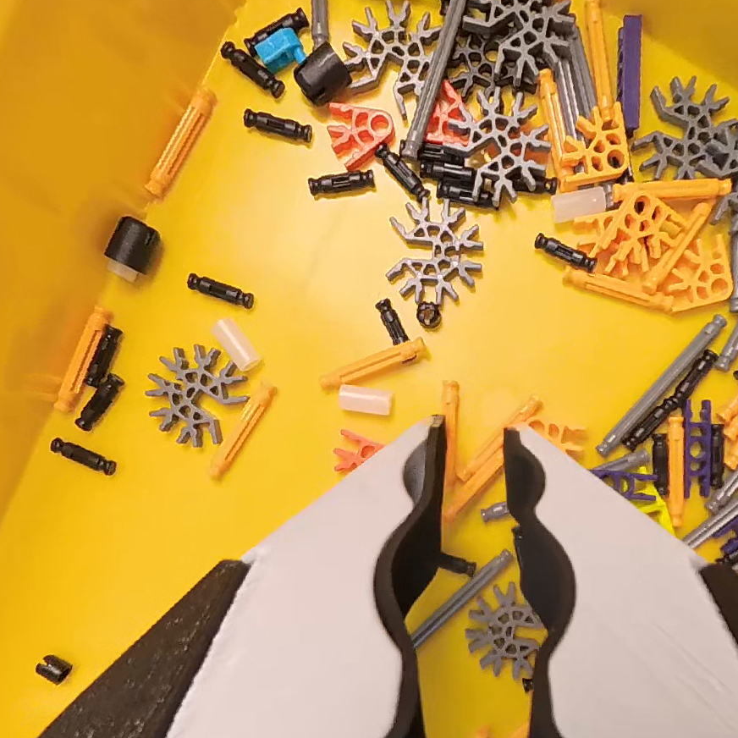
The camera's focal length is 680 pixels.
Input: distance from camera to the point at (63, 559) in inches? Number only.
Output: 6.7
Input: Depth reading at the point at (724, 476) in inches? Number only.
Output: 5.8
Input: Camera-to-point at (148, 608) range in inches? Number only.
Output: 6.6
Input: the depth at the point at (223, 445) in inches? Number only.
Output: 6.4
Input: What's the spatial distance between the point at (724, 476) and the point at (148, 608) in inches? Number only.
Output: 5.6
Input: Please tell me the depth of the point at (198, 294) as seen from the camera. Report lengths in inches. Number only.
Output: 6.7
